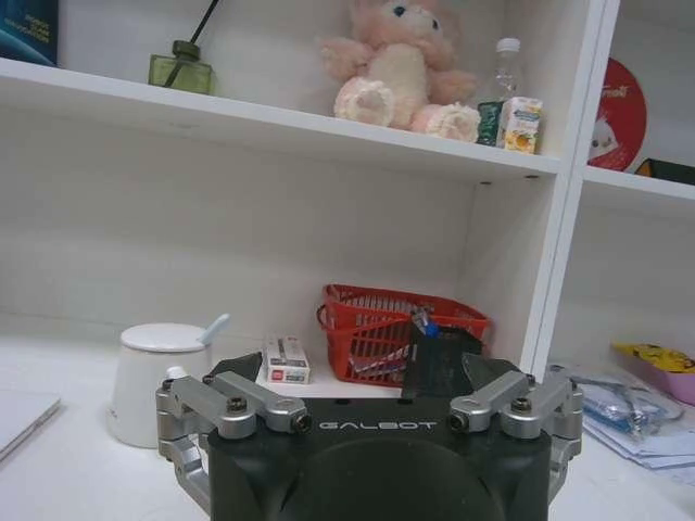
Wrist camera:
**Question:** What depth would a depth sensor at the camera report for point 33,27?
**Answer:** 0.599m.

**Question:** Depth estimate for point 104,295, please.
**Answer:** 0.718m.

**Question:** Tell me the distance from the camera to point 544,182.
**Answer:** 0.562m.

**Question:** Please compare point 452,78 and point 470,114 and say which is nearer to the camera.
**Answer:** Point 470,114.

**Question:** How far away does point 64,17 sit from the point where this was shot?
**Answer:** 0.647m.

